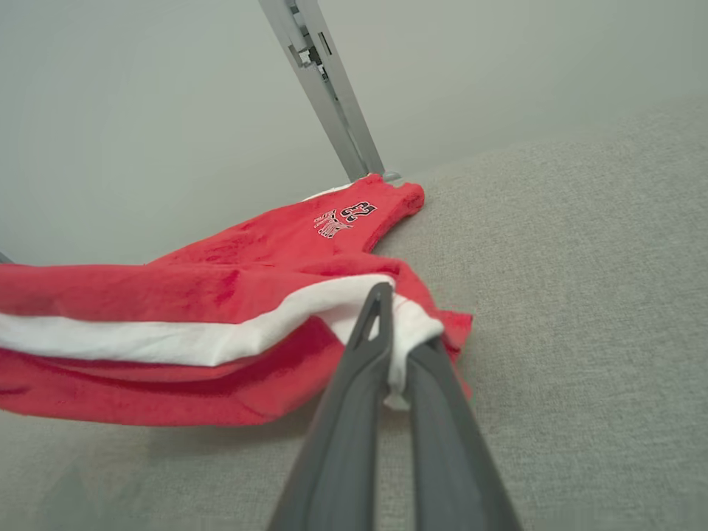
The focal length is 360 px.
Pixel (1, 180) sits 0.83 m from the camera.
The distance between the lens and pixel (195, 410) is 0.19 m.
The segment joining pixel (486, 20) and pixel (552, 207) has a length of 0.42 m.
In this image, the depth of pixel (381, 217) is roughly 0.32 m.
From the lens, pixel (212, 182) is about 0.78 m away.
